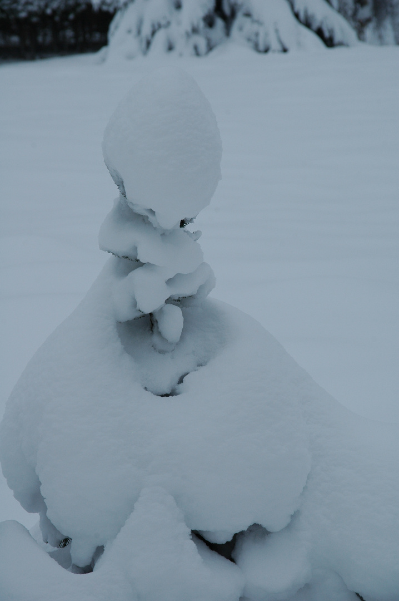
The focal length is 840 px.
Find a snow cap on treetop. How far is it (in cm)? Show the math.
Location: (165, 147)
Edge pixels: (160, 69), (168, 227)
Size in pixels = sqrt((168 - 160)^2 + (227 - 69)^2) = 158 px
Real size: about 29.0 cm
Depth = focal length * real size / size in pixels = 840 * 29.0 / 158 = 154.2 cm
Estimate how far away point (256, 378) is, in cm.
160.1
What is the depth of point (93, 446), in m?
1.521
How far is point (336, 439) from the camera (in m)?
1.674
